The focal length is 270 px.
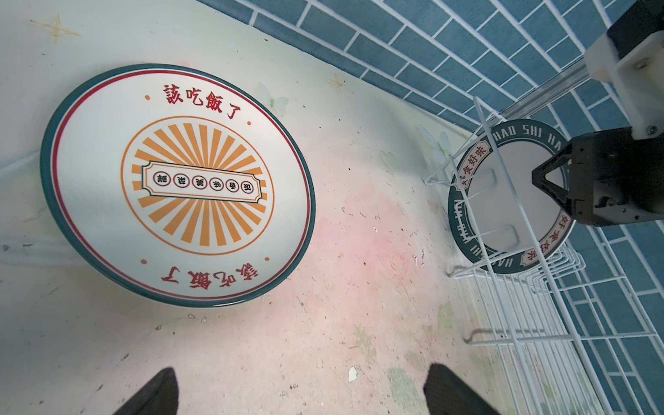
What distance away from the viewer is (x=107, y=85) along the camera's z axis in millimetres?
189

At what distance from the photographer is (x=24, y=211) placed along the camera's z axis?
14.6cm

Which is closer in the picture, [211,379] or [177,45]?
[211,379]

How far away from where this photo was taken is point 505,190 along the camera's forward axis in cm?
37.8

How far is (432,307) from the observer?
13.53 inches

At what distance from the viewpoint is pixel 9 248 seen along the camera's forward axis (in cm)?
13.5

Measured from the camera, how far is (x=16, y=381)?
0.380 ft

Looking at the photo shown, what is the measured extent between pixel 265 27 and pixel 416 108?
0.322 m

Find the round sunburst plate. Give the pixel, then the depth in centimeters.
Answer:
(177, 183), 21.2 centimeters

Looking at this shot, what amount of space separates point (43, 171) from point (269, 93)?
0.232 meters

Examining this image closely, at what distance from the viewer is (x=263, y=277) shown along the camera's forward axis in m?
0.207

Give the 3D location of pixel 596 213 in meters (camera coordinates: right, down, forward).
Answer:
(0.183, 0.005, 0.212)

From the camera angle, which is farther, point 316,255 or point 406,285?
point 406,285

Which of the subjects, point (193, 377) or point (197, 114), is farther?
point (197, 114)

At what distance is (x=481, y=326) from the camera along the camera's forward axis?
1.279ft

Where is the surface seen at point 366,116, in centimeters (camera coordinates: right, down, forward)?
(4.9, -13.1, 43.8)

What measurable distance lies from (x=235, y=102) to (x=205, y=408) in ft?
0.804

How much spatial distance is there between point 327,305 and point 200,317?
11.5cm
